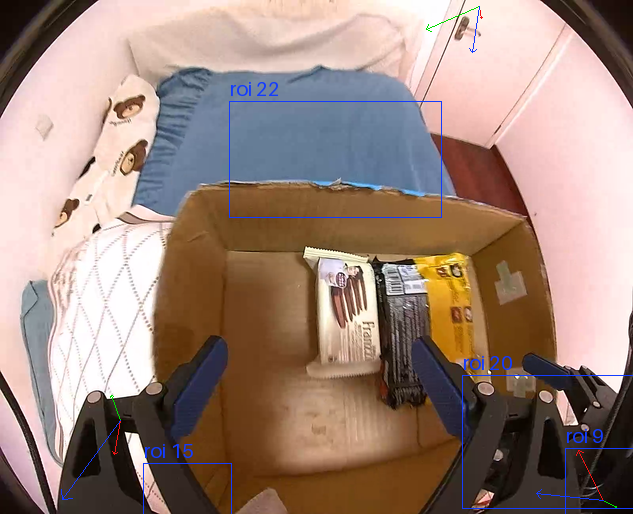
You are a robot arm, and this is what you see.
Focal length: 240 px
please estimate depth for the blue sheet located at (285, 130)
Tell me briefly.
Its depth is about 76.2 cm.
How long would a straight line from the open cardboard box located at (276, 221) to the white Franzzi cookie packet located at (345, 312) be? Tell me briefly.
Around 9.2 cm.
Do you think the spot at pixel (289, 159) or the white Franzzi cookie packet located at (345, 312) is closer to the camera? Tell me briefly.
The white Franzzi cookie packet located at (345, 312) is nearer.
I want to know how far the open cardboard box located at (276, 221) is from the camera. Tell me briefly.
It's 18.9 cm away.
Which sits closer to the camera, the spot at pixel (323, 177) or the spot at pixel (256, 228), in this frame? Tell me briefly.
That's the spot at pixel (256, 228).
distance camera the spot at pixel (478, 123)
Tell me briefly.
Maybe 133.8 cm.
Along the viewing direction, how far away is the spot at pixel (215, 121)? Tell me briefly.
That's 73.5 cm.
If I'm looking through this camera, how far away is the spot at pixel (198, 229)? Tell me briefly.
That's 16.1 cm.
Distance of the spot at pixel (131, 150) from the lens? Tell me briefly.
It's about 62.4 cm away.
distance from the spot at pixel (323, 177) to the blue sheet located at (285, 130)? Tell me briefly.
Best guess: 24.1 cm.
